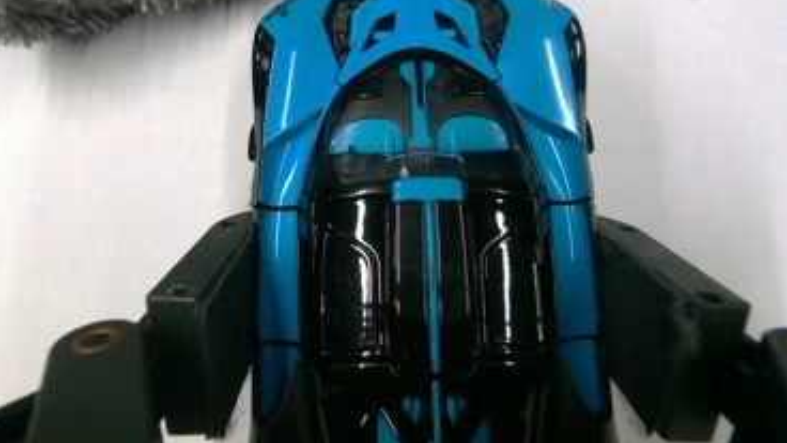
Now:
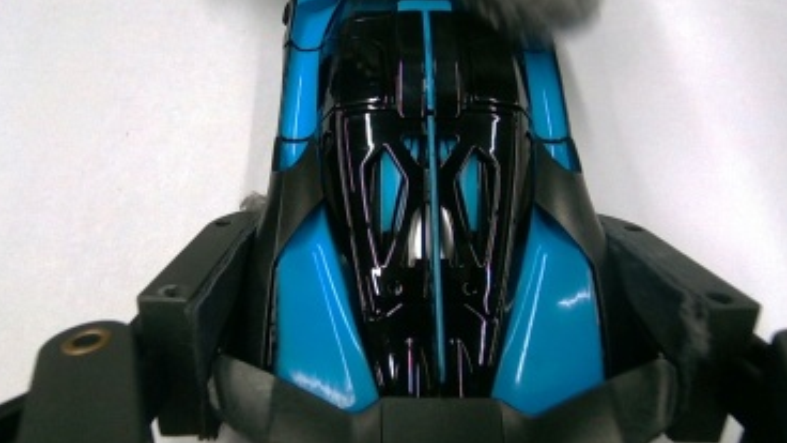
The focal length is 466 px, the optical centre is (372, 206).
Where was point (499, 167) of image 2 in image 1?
moved
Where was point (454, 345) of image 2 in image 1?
moved
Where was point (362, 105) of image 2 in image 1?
moved
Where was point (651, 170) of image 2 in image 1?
out of view
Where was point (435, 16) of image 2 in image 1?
moved
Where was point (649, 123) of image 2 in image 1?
out of view
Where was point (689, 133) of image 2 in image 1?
out of view
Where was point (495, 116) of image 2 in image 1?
moved
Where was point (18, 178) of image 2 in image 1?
out of view
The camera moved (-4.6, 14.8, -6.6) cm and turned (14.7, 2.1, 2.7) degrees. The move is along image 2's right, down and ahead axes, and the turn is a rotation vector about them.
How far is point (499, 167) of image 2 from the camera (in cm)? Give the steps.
Same point in image 1: it moved, so can't triangulate
Depth ≈ 7.5 cm
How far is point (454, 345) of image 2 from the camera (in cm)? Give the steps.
Same point in image 1: it moved, so can't triangulate
Depth ≈ 6.7 cm
